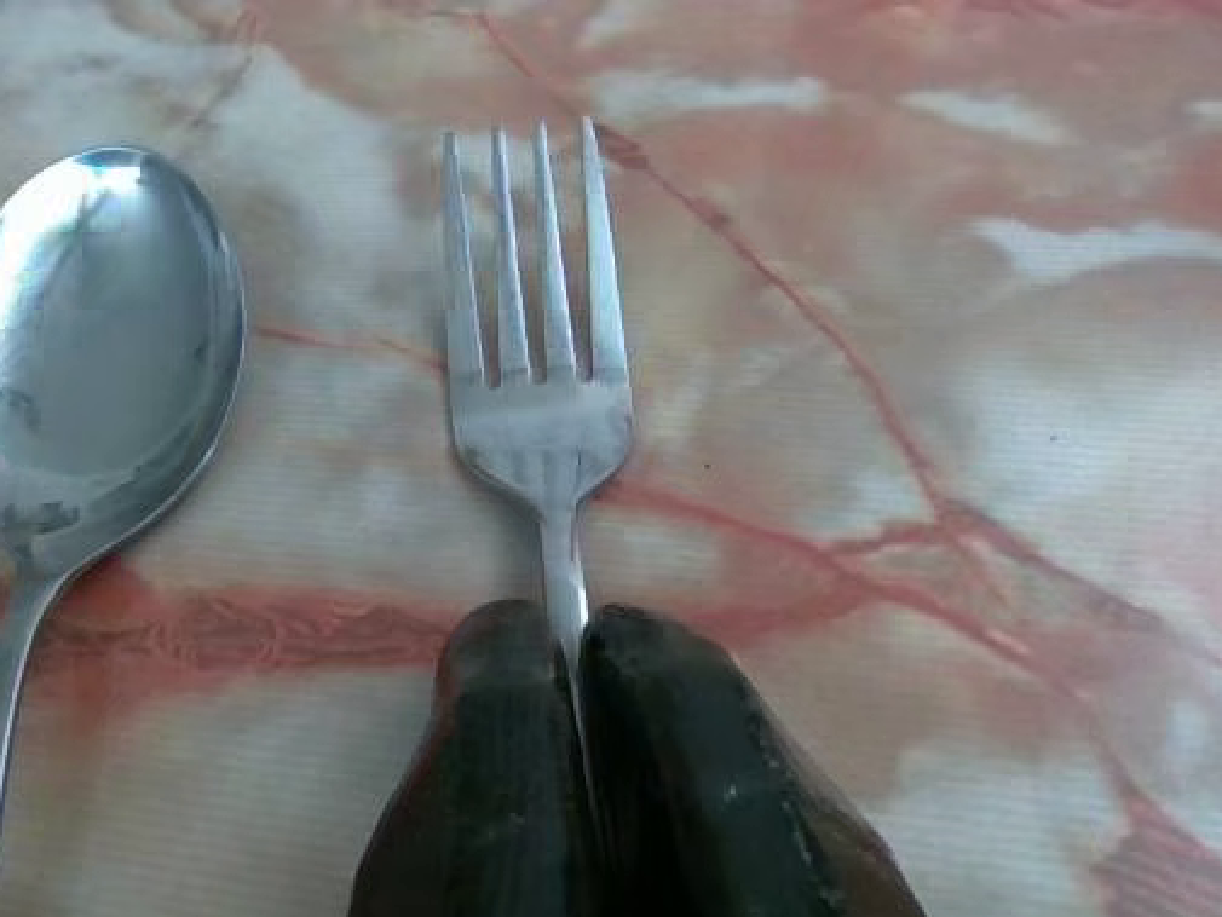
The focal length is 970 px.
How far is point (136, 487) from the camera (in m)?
0.124
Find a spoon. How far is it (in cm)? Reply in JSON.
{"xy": [59, 460], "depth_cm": 12.4}
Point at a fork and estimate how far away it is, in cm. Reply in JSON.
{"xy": [543, 434], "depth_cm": 12.6}
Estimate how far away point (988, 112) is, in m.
0.148
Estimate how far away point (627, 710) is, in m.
0.082
